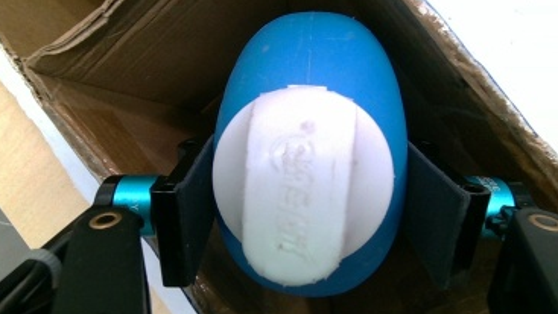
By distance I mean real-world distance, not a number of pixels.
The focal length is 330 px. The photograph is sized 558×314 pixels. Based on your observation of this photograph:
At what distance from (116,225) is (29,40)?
0.083 m

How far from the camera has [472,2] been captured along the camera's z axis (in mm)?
235

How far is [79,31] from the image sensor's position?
9.5 cm

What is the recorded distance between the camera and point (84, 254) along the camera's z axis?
0.198ft

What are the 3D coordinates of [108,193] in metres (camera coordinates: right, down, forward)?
(-0.041, 0.009, 0.079)

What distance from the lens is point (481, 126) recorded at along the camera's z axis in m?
0.098

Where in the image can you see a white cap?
[303,190]

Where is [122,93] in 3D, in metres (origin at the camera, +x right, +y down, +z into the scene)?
(-0.069, -0.028, 0.145)

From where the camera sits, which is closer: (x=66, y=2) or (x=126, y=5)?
(x=126, y=5)

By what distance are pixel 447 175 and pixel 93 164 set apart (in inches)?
3.58

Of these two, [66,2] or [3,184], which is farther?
[3,184]

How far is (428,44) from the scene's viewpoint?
89 millimetres

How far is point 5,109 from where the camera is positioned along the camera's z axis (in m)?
0.299

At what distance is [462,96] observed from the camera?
0.307 feet

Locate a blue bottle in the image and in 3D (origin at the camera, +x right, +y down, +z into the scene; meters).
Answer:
(309, 61), at (0.007, -0.024, 0.081)

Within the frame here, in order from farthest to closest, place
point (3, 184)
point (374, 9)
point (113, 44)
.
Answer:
point (3, 184), point (113, 44), point (374, 9)

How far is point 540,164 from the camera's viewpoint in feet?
0.285

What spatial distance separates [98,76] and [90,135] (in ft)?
0.105

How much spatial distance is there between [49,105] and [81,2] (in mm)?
112
